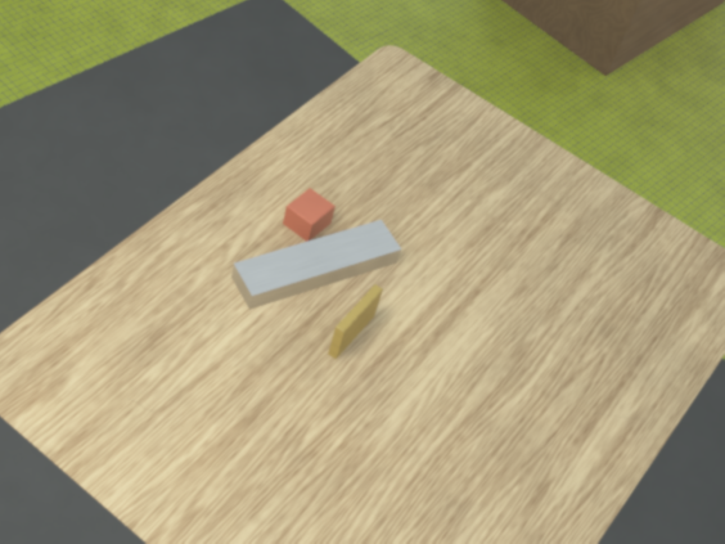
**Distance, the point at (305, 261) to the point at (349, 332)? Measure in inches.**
3.0

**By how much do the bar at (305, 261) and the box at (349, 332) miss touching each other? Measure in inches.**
1.3

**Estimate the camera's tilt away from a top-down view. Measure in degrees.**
40

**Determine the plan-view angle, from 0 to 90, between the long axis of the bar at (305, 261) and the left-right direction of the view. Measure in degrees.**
29

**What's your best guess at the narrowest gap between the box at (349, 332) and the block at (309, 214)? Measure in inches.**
3.0

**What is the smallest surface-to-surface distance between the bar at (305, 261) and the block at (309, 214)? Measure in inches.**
0.4

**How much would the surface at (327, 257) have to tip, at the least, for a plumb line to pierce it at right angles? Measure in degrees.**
0

